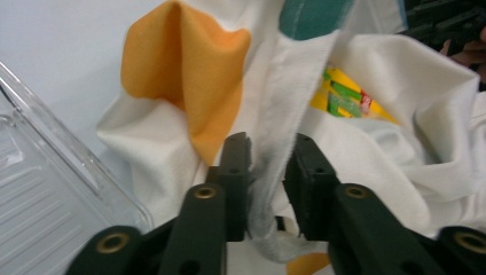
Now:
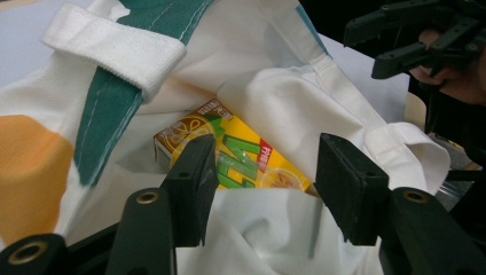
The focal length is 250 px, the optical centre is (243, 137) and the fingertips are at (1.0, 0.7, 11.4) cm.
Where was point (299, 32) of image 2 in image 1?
[389, 8]
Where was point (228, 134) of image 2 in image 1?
[334, 80]
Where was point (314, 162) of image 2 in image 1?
[410, 115]
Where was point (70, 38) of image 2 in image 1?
out of view
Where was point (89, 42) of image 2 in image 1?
out of view
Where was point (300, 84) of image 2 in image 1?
[406, 41]
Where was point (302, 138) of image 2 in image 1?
[400, 91]
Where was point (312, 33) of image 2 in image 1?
[401, 10]
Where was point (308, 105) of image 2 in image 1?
[412, 61]
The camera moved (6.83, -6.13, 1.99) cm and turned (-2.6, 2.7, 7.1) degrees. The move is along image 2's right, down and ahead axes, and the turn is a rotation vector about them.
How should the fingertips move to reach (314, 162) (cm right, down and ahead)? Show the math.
Same point in image 1: (410, 115)
Lens distortion: small
Corrected for the turn = (410, 115) rotated by (2.6, -2.7, -7.1) degrees = (390, 85)
Shift in y = 85 - 162 = -77 px
Pixels from centre = 85 - 137 = -52 px
Depth = (focal length · move down - pixels from centre · move ahead) / shift = (250 · (-6.13) - (-52) · 1.99) / (-77) = (-1532.5 - (-103.48)) / (-77) = -1429.02 / (-77) = 18.6 cm
Right of the camera = (x - centre x) · depth / focal length = (314 - 243) · 18.6 / 250 = 5.3 cm
Down from the camera = (y - centre y) · depth / focal length = (162 - 137) · 18.6 / 250 = 1.9 cm
Offset = (right, down, depth) - fingertips = (5.3, 1.9, 18.6) - (1.0, 0.7, 11.4) = (4.3, 1.2, 7.2) cm
Between the fingers? no
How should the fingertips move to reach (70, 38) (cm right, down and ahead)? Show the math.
Same point in image 1: out of view, so can't triangulate
Depth ≈ 10.1 cm
Right of the camera = (x - centre x) · depth / focal length = (70 - 243) · 10.1 / 250 = -7.0 cm
Down from the camera = (y - centre y) · depth / focal length = (38 - 137) · 10.1 / 250 = -4.0 cm
Offset = (right, down, depth) - fingertips = (-7.0, -4.0, 10.1) - (1.0, 0.7, 11.4) = (-8.0, -4.7, -1.3) cm
Between the fingers? no
